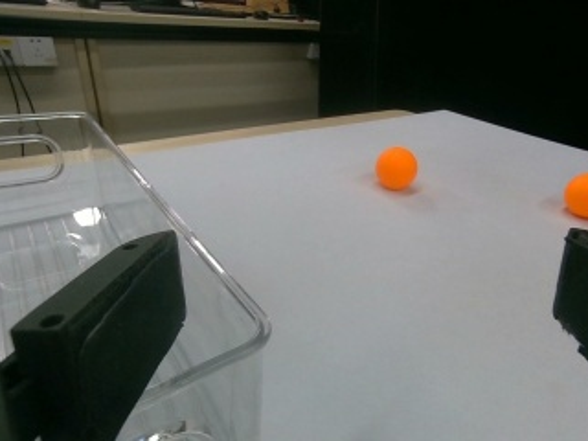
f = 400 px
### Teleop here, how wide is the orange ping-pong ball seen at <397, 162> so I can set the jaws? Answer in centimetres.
Somewhere near 3.7 cm.

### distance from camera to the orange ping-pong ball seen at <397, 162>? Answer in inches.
The orange ping-pong ball seen at <397, 162> sits about 14.5 in away.

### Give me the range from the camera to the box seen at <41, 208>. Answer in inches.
Estimated at 11.1 in.

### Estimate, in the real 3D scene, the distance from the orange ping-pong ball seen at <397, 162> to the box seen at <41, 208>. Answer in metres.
It comes to 0.286 m.

